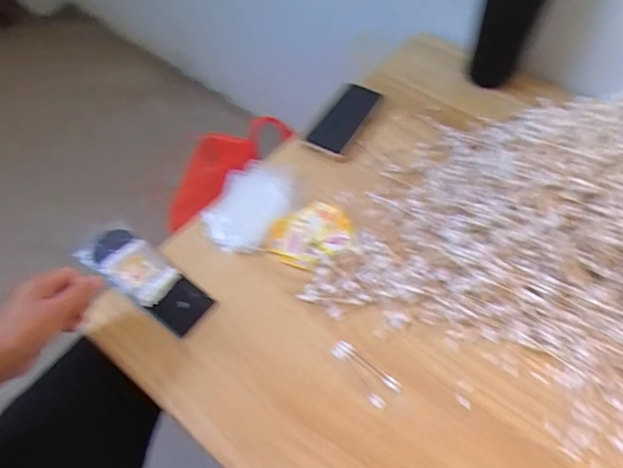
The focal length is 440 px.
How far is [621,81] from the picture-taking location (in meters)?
1.030

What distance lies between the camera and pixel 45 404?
0.467 meters

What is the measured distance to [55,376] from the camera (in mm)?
491

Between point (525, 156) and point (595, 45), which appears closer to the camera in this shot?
point (525, 156)

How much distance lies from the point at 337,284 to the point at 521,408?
0.233 metres

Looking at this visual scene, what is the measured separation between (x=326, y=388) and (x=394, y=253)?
18.8 cm

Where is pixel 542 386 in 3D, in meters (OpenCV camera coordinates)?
(0.246, 0.162, 0.466)

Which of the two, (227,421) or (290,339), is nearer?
(227,421)

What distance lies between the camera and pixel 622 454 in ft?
1.401

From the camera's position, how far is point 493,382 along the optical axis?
0.467 metres

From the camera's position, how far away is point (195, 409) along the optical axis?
447 millimetres

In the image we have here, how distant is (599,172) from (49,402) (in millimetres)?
656

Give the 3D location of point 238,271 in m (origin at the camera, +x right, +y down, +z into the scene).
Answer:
(-0.088, 0.045, 0.530)

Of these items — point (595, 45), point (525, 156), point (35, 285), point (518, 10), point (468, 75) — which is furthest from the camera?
point (595, 45)

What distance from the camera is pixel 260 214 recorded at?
56.2 cm

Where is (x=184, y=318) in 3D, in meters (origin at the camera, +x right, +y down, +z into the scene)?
(-0.145, 0.096, 0.500)

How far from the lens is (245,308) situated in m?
0.504

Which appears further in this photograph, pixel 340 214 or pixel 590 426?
pixel 340 214

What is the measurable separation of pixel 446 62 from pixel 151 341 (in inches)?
25.11

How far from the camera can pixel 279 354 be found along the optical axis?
0.476m

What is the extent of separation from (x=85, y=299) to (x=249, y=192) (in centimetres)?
23.4

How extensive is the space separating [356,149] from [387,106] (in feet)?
0.381

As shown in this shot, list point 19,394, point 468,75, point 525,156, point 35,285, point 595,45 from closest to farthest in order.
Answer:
point 35,285 < point 19,394 < point 525,156 < point 468,75 < point 595,45
